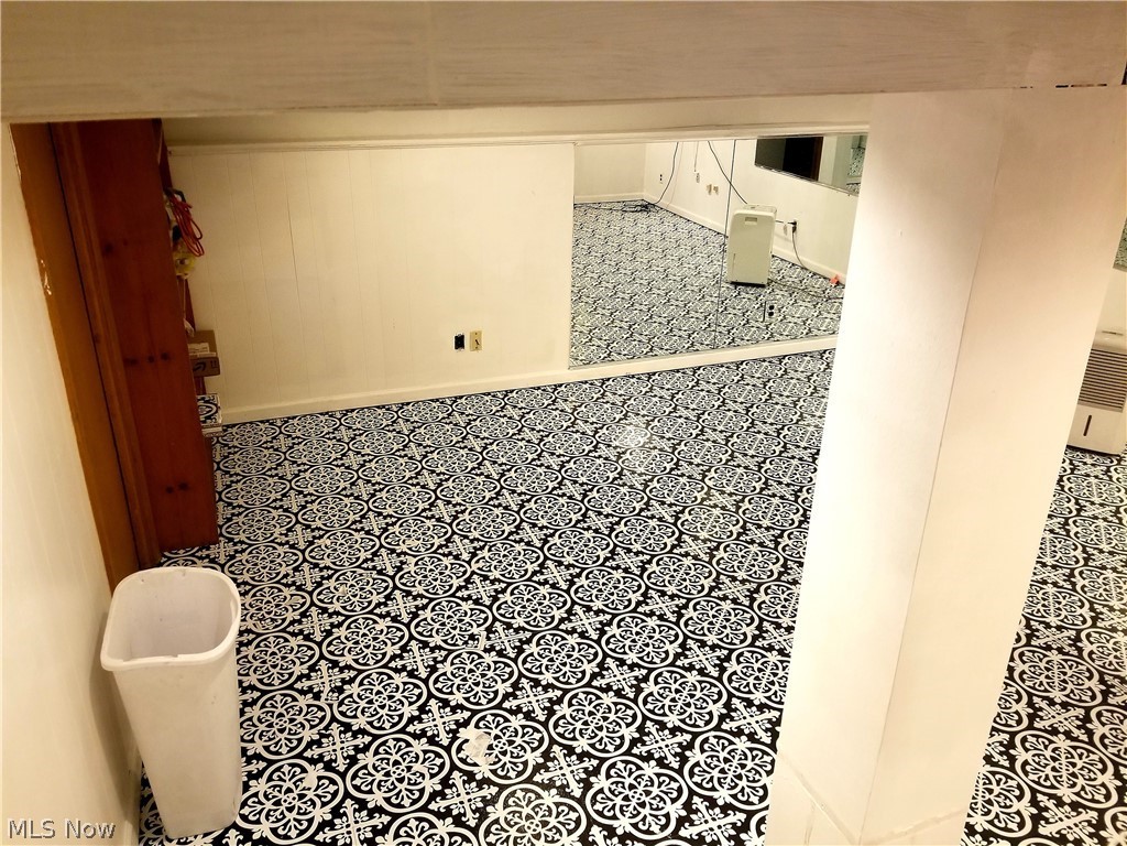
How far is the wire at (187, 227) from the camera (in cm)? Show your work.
Opposite edges: (171, 188), (199, 257)
Actual span ≈ 32.4 cm
Span in the image = √((199 − 171)² + (257 − 188)²) = 74 px
Focal length ≈ 850 px
Depth = focal length × actual span ÷ span in the image = 850 × 32.4 ÷ 74 = 372.2 cm
